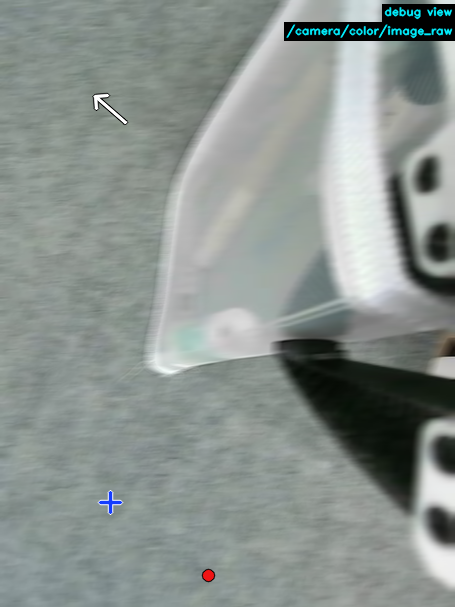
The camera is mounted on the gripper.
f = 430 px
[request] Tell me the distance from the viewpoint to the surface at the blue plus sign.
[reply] approximately 26.1 centimeters
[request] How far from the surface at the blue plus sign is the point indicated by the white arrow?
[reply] approximately 26.3 centimeters
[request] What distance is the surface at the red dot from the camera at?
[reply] approximately 25.7 centimeters
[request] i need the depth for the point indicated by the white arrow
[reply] approximately 29.3 centimeters
